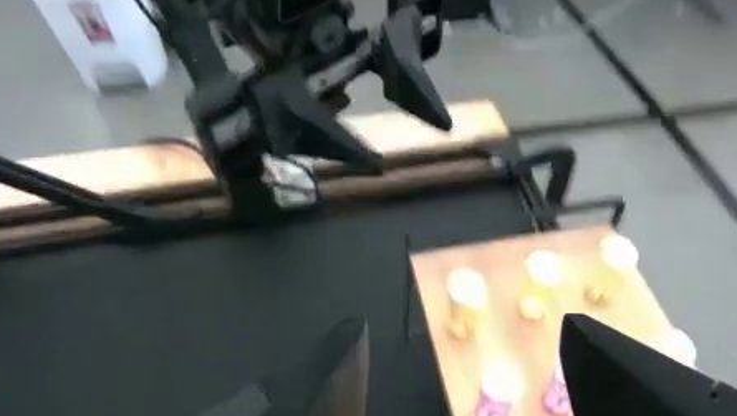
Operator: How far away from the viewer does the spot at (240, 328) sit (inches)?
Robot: 23.8 inches
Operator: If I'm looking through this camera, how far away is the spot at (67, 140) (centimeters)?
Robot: 216.6 centimeters
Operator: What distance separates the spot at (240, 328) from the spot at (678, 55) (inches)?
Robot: 105.4 inches
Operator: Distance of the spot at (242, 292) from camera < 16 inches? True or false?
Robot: false
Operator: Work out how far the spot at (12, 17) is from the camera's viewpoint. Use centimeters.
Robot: 281.1 centimeters
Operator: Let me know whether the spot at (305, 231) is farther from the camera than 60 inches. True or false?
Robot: false
